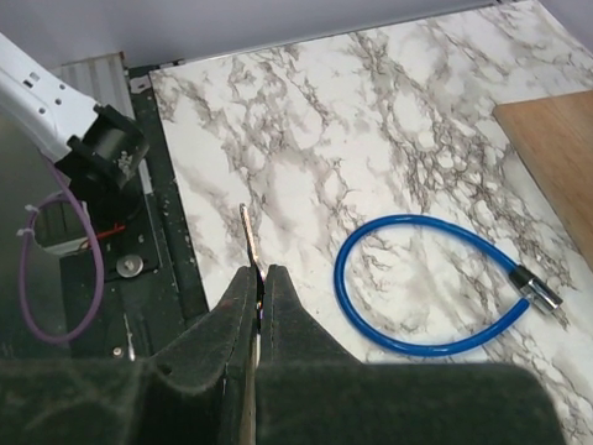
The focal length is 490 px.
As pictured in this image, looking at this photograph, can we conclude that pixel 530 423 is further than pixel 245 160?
No

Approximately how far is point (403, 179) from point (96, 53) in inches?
19.82

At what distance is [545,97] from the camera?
74.9 centimetres

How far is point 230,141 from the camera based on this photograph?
0.673m

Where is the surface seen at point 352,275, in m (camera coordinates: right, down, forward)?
(0.066, 0.061, 0.575)

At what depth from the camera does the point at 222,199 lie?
24.53 inches

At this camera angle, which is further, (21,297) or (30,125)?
(21,297)

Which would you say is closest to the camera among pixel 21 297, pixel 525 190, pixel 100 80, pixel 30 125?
pixel 30 125

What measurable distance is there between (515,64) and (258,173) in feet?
1.537

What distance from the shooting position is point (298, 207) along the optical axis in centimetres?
62.1

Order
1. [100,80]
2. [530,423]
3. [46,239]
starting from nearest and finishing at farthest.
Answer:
[530,423] < [46,239] < [100,80]

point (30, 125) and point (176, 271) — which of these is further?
point (176, 271)

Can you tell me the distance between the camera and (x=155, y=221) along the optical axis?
60.0 centimetres

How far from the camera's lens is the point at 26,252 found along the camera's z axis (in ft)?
1.854

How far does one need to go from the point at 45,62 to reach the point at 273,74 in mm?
348

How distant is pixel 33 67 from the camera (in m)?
0.449

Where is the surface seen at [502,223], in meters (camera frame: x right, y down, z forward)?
(0.262, 0.000, 0.623)

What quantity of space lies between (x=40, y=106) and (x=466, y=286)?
1.623ft

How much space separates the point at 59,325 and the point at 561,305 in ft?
1.864

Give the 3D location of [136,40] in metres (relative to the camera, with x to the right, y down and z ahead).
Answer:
(-0.249, -0.284, 0.741)

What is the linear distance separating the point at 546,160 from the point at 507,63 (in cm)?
21.0

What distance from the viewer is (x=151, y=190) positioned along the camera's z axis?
628 millimetres

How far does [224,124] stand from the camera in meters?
0.689
